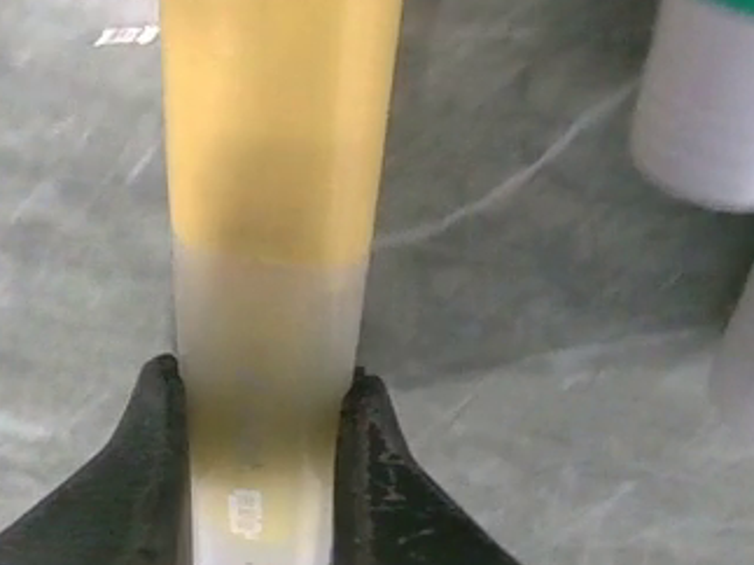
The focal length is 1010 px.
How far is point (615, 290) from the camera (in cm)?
13.8
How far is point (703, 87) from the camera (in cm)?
9.9
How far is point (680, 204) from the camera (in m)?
0.128
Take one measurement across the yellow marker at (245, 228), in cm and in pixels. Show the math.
True size ≈ 2.3 cm
Opposite edges: (173, 228), (372, 228)
Size in pixels = 372 - 173 = 199 px
